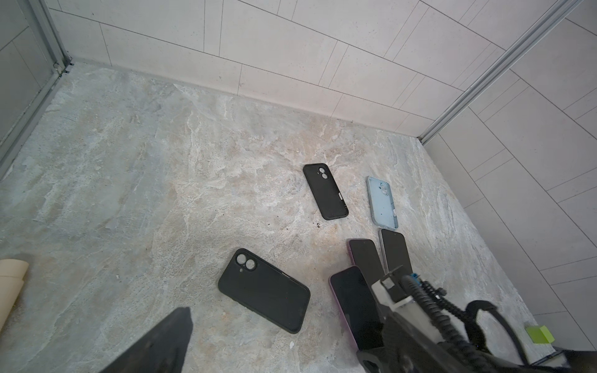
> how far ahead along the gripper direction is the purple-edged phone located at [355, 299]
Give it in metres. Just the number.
0.190
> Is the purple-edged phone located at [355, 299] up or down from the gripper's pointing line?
down
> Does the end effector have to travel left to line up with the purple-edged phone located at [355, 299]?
no
